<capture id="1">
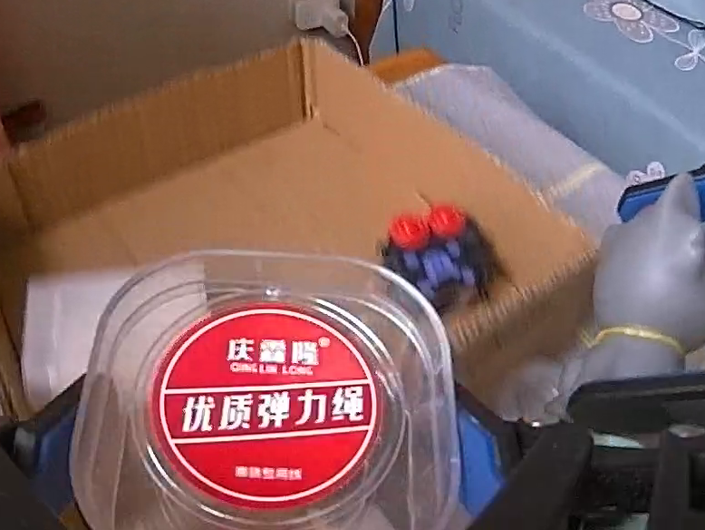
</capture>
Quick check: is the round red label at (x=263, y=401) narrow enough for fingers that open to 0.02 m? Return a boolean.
false
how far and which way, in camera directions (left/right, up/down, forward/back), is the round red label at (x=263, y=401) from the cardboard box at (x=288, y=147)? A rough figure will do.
left 0.01 m / down 0.08 m / back 0.33 m
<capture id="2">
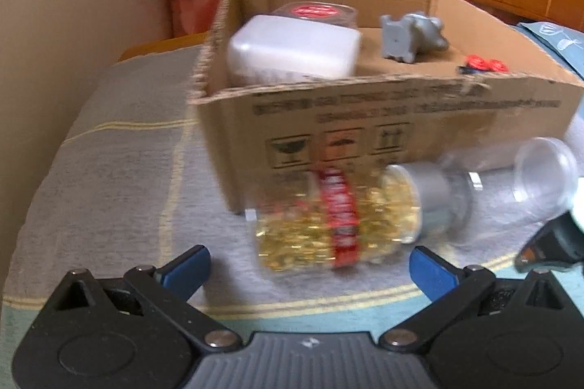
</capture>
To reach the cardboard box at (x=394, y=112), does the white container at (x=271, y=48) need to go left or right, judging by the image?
right
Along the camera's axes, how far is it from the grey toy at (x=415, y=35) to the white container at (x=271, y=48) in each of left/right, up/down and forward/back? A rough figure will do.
left 0.12 m / down 0.04 m / back 0.06 m
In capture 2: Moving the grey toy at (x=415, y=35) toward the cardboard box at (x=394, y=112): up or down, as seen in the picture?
down
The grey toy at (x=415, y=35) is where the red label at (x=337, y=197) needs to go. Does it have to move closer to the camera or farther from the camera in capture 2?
farther
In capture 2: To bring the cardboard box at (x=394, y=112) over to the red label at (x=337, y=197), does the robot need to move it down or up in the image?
down
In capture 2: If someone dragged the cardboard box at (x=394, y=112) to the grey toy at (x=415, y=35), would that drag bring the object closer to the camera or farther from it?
farther
